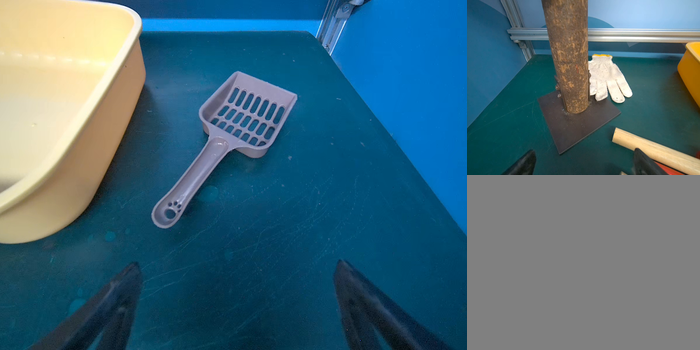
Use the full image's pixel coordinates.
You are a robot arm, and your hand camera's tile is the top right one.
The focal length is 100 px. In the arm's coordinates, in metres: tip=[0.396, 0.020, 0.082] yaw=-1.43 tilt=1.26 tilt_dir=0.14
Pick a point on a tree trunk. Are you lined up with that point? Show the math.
Tree trunk: pixel (566, 60)
Where the gripper would land if lowered straight down: (584, 168)
Error right in the picture ≈ -0.021 m
Error up in the picture ≈ 0.084 m
Picture right, in the arm's axes = (cos(yaw), sin(yaw)) = (cos(-1.43), sin(-1.43)) = (0.140, -0.990)
Picture up, in the arm's axes = (-sin(yaw), cos(yaw)) = (0.990, 0.140)
Move = error right × picture right + error up × picture up = -0.021 × (0.140, -0.990) + 0.084 × (0.990, 0.140) = (0.080, 0.033) m
New position = tip + move = (0.396, 0.020) + (0.080, 0.033) = (0.476, 0.053) m
Distance to move = √(0.080² + 0.033²) = 0.087 m
Lined up (within 0.02 m)? 0.087 ≥ 0.02, so no
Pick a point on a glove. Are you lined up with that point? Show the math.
Glove: pixel (606, 78)
Where the gripper would land if lowered straight down: (584, 168)
Error right in the picture ≈ 0.064 m
Error up in the picture ≈ 0.192 m
Picture right, in the arm's axes = (cos(yaw), sin(yaw)) = (cos(-1.43), sin(-1.43)) = (0.140, -0.990)
Picture up, in the arm's axes = (-sin(yaw), cos(yaw)) = (0.990, 0.140)
Move = error right × picture right + error up × picture up = 0.064 × (0.140, -0.990) + 0.192 × (0.990, 0.140) = (0.199, -0.036) m
New position = tip + move = (0.396, 0.020) + (0.199, -0.036) = (0.595, -0.016) m
Distance to move = √(0.199² + (-0.036)²) = 0.202 m
Lined up (within 0.02 m)? 0.202 ≥ 0.02, so no
